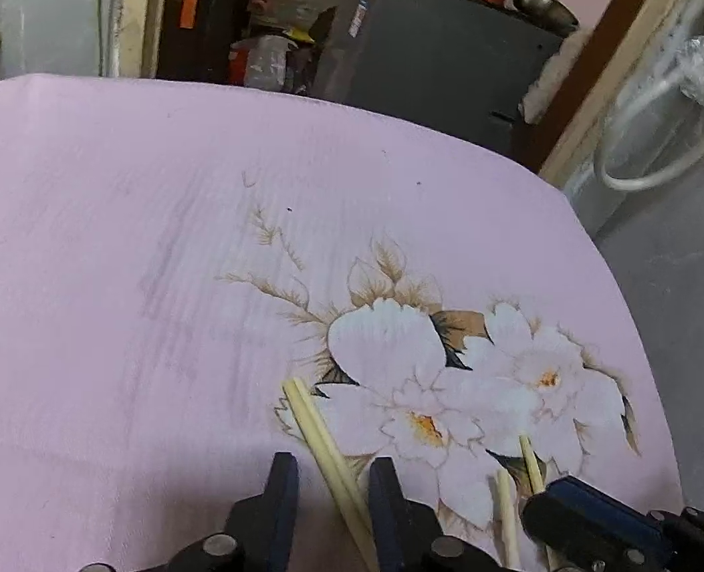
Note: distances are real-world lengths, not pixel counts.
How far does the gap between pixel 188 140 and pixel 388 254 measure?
129 mm

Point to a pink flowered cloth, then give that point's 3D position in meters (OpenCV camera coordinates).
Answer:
[39,301], at (-0.117, 0.000, 0.123)

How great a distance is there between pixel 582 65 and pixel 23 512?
0.850 metres

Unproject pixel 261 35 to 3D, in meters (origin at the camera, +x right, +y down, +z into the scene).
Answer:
(-0.313, -0.959, 1.310)

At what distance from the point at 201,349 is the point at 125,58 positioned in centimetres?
55.8

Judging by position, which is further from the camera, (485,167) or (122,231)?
(485,167)

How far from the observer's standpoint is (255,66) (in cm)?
125.7

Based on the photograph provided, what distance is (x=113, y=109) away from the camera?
21.0 centimetres

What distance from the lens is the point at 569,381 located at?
0.181m

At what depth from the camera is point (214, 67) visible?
3.765ft

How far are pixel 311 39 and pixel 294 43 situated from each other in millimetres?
74

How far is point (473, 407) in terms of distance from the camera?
154mm

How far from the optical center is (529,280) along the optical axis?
22.4 centimetres

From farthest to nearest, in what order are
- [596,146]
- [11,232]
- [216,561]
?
[596,146] > [11,232] > [216,561]

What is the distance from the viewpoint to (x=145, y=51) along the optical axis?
1.562 feet

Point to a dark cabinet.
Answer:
(446,53)

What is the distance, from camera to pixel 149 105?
22.2 centimetres

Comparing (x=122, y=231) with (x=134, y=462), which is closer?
(x=134, y=462)

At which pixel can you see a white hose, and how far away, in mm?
(629, 184), 521 mm

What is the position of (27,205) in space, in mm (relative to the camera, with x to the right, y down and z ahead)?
(-151, -47, 149)
